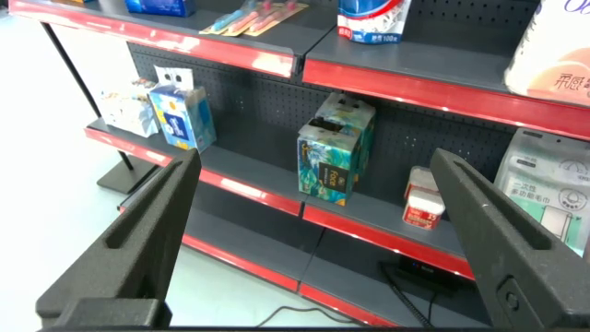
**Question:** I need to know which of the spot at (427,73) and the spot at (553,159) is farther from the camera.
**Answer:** The spot at (553,159).

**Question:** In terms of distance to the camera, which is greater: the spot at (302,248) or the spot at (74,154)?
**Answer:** The spot at (74,154).

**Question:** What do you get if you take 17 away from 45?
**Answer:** Taking 17 away from 45 leaves 28.

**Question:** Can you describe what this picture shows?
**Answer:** A two-fingered gripper is in front of dark store-style shelves with red front edges, which hold a few boxes and other packaged goods.

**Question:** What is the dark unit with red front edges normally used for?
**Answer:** Holding and displaying goods.

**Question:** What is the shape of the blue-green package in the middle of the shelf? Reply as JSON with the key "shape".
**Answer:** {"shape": "box"}

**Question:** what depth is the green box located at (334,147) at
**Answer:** Approximately 0.669 m.

